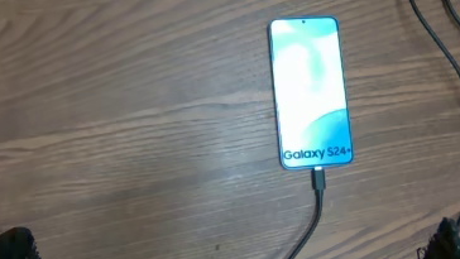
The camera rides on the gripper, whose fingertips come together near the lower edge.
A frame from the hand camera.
The gripper's remaining advance to be level with the phone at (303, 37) is thirty-five centimetres.
Centering the tool tip on the phone calls for a sideways translation of seven centimetres to the right.
